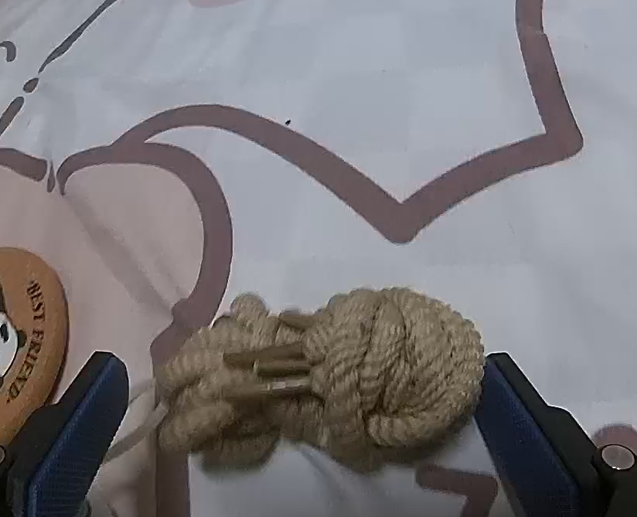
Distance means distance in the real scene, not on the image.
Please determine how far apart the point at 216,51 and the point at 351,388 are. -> ~175 millimeters
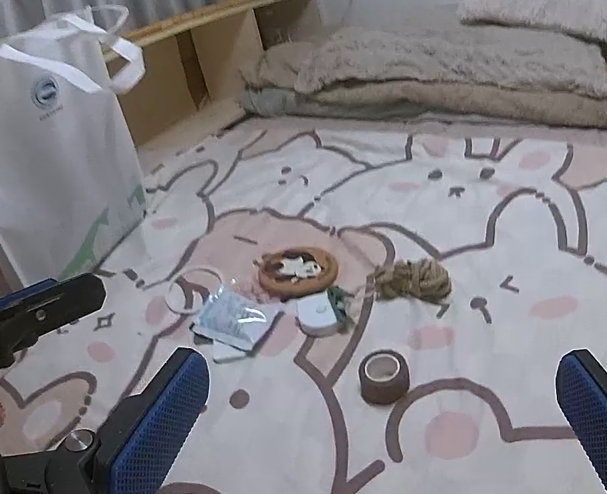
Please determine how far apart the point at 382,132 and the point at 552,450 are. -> ~612 millimeters
